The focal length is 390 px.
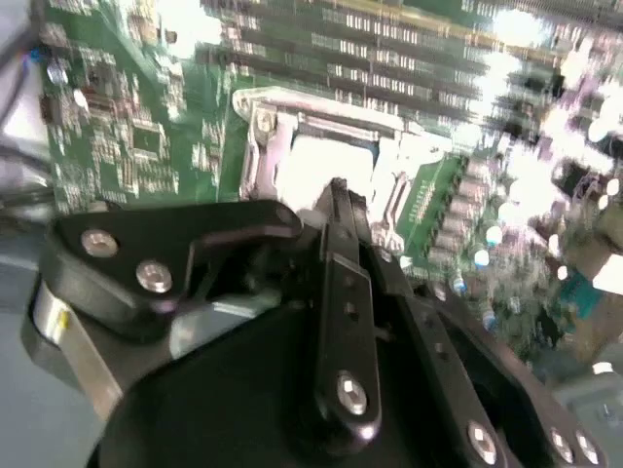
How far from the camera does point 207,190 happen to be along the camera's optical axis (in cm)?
20.5

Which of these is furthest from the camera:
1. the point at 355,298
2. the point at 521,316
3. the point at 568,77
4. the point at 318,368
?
the point at 521,316

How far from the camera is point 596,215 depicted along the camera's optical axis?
199 millimetres

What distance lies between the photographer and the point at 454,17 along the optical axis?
15.9 cm

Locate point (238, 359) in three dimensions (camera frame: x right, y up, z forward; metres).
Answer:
(-0.013, -0.022, 0.068)

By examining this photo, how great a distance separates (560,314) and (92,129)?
0.277 meters

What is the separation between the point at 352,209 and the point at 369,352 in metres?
0.076

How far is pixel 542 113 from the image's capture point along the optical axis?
0.535 ft

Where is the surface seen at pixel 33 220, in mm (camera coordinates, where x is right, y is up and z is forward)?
(-174, 7, 240)

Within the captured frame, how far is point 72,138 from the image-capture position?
196 mm

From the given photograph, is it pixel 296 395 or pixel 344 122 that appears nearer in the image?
pixel 296 395

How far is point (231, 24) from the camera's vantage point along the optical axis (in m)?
0.162

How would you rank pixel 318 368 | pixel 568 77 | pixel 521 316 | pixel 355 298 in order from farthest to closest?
pixel 521 316
pixel 568 77
pixel 355 298
pixel 318 368

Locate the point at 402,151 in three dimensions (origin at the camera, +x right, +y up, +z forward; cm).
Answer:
(4.4, 3.8, 18.5)

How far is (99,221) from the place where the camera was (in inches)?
3.03

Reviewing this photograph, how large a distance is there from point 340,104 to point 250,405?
0.147 meters

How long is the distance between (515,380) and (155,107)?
0.598 ft

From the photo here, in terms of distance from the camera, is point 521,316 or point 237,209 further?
point 521,316

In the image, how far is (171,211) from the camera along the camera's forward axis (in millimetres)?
90

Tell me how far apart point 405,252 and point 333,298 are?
142 mm

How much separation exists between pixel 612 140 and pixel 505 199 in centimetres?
5.2

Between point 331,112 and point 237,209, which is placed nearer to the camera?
point 237,209

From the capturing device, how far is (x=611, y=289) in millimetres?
186
